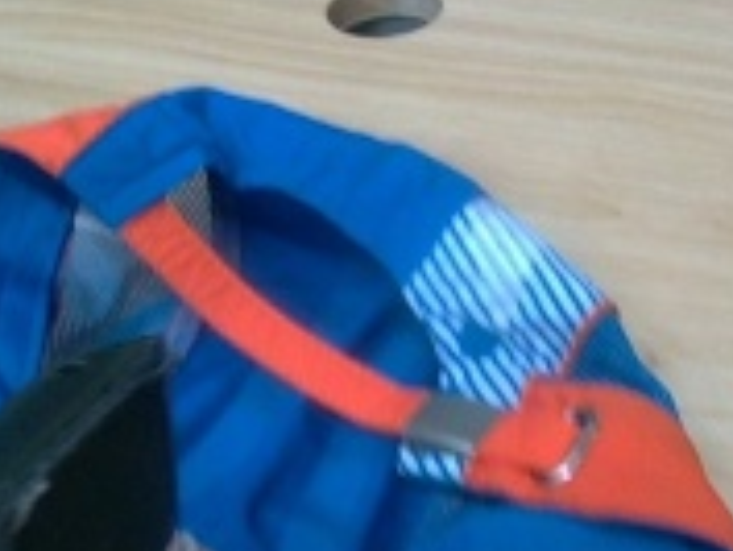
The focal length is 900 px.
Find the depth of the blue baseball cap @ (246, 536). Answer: 0.208m
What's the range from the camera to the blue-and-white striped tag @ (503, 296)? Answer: 0.217m
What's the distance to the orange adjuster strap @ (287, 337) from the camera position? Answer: 0.224m
